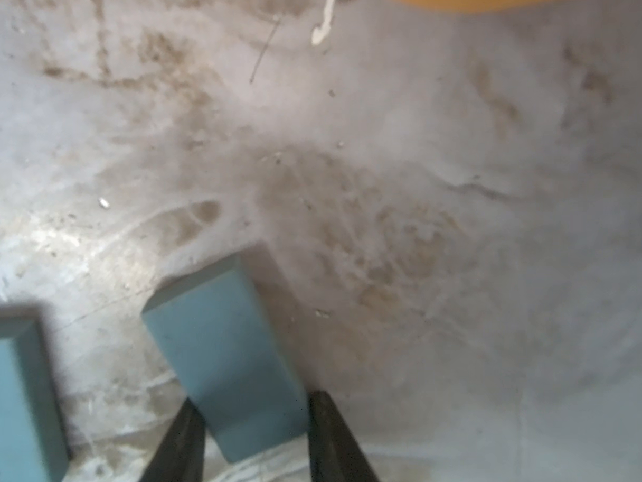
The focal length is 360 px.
Query: Range to point (x=274, y=81)? Report lengths in inches.
Result: 2.9
Query: Estimate the camera's range to point (x=366, y=161). Report lengths in inches.
Result: 3.2
Query: which is nearer, point (x=409, y=344) or point (x=190, y=142)
Result: point (x=190, y=142)
